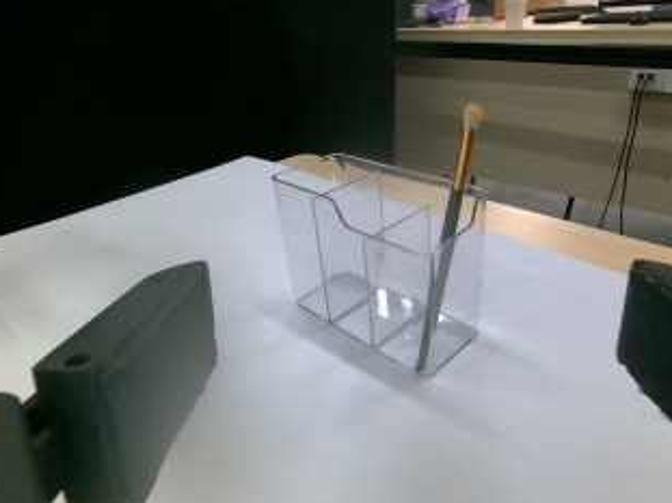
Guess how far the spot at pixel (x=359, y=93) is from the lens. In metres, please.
1.448
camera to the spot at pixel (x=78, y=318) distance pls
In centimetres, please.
36.9
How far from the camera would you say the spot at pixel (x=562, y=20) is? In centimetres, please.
149.6
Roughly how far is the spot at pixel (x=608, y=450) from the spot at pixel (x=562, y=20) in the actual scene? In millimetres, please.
1668
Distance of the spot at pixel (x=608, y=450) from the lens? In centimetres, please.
21.4
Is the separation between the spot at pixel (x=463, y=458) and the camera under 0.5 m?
yes
